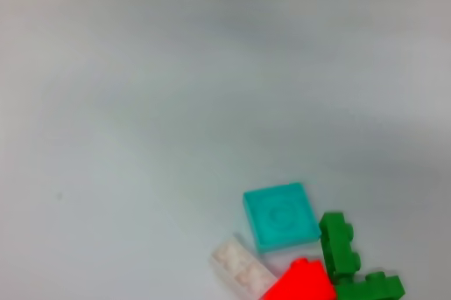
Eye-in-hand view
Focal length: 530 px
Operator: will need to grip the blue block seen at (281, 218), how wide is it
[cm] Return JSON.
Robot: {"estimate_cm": 3.2}
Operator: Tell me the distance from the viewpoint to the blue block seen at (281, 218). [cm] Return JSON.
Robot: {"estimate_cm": 26.4}
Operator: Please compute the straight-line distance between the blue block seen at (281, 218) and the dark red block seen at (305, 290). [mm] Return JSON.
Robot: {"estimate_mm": 39}
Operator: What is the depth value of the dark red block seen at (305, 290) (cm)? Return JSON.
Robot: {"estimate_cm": 24.1}
